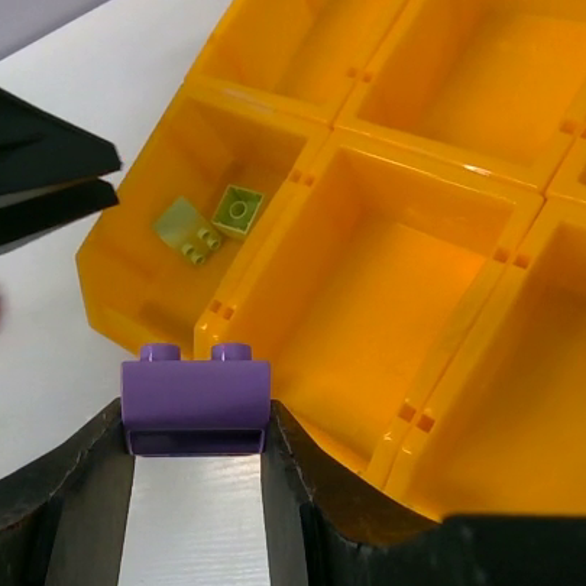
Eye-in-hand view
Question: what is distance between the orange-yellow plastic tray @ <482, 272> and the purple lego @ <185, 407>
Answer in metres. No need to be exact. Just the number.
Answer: 0.20

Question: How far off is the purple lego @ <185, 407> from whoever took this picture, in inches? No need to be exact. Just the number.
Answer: 5

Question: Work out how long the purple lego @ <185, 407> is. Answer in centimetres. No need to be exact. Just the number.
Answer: 3

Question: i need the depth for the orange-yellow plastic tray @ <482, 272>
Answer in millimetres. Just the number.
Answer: 269

